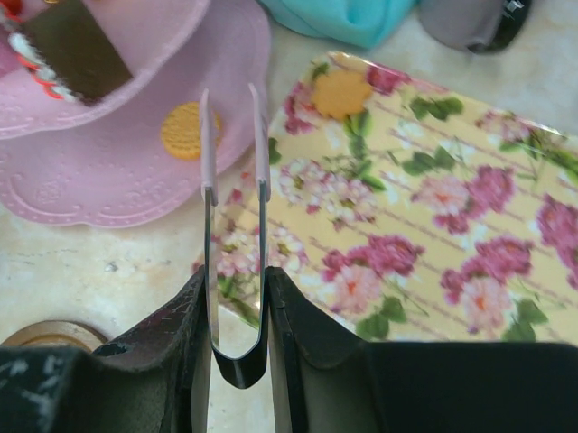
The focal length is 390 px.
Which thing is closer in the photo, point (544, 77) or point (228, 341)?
point (228, 341)

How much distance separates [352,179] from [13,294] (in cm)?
27.0

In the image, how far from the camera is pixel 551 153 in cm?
28.9

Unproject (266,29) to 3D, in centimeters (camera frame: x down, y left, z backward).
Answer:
(-14.9, 1.8, -30.9)

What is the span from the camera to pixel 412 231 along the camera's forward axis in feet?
0.905

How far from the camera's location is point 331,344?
0.077 metres

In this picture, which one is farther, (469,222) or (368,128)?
(368,128)

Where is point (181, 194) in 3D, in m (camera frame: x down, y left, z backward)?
(-0.016, 0.079, -0.282)

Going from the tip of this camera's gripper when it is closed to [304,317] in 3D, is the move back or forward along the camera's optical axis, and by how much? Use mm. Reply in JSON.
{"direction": "back", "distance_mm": 53}

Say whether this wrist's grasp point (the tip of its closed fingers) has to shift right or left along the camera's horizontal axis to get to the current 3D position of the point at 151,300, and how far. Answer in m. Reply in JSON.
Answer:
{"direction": "left", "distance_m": 0.082}

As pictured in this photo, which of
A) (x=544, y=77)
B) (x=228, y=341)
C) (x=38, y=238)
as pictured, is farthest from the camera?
(x=544, y=77)

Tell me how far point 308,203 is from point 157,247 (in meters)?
0.116

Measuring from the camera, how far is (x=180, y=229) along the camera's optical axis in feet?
0.942

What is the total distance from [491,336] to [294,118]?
0.201 meters

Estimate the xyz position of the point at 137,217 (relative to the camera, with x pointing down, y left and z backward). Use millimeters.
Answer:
(1, 110, -275)

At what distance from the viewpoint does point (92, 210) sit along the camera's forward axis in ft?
0.928

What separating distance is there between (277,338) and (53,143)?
298mm

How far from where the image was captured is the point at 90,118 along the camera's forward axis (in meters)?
0.192

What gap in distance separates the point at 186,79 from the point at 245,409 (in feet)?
0.838

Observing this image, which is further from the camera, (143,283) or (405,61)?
(405,61)

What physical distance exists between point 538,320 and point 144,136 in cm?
30.6

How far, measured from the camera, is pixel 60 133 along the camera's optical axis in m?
0.309

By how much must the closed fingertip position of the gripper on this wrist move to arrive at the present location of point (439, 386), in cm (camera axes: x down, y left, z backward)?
(-0.7, -2.9, 11.5)

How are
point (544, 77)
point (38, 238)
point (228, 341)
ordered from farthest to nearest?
point (544, 77)
point (38, 238)
point (228, 341)

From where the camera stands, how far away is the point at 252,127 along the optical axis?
28.9cm

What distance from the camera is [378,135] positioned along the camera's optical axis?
0.299 metres

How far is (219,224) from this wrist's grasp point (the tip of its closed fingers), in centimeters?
13.2
